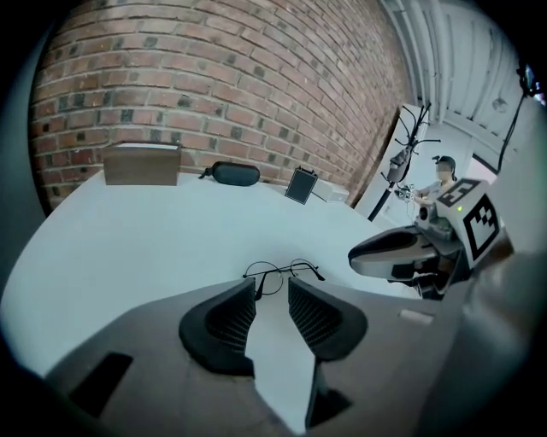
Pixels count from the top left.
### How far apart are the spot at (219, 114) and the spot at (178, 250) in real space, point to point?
41.6 cm

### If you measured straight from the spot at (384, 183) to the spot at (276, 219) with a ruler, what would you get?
130.0 cm

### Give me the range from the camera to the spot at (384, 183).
100.3 cm

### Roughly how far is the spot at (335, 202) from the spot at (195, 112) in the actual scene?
77.2 cm

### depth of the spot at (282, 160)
56.5 cm

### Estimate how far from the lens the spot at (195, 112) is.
29.4 cm

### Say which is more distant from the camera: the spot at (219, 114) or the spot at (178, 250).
The spot at (219, 114)

